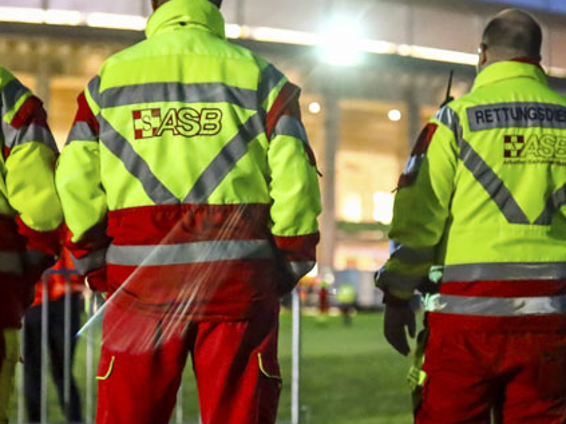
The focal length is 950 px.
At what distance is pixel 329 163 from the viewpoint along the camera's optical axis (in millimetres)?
45366

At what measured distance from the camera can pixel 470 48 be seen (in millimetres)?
50052

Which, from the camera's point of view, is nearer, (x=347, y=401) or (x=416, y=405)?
(x=416, y=405)

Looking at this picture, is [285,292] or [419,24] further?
[419,24]

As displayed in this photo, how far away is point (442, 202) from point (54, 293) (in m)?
4.59

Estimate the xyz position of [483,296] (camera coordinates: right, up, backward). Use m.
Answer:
(0.70, -0.30, -3.34)

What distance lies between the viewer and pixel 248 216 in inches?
120

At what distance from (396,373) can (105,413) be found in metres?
9.86

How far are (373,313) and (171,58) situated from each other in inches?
1306

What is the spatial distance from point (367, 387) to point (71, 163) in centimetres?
842

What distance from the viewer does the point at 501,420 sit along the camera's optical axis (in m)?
3.42

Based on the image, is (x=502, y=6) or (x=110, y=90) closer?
(x=110, y=90)

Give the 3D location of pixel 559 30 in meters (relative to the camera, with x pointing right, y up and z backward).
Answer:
(15.38, 10.08, -53.70)

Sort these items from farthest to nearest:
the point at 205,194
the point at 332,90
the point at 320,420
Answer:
1. the point at 332,90
2. the point at 320,420
3. the point at 205,194

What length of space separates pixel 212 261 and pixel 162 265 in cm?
16

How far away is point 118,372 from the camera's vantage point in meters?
3.00

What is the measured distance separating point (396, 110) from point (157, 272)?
1787 inches

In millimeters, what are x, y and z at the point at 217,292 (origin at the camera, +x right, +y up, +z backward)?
(-204, -251, -2962)

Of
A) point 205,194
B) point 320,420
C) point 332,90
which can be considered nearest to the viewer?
point 205,194

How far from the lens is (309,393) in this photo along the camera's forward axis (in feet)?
34.5

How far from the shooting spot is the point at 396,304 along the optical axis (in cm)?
357

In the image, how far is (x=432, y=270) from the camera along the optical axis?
3.52 m

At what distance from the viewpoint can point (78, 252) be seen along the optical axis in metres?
3.21
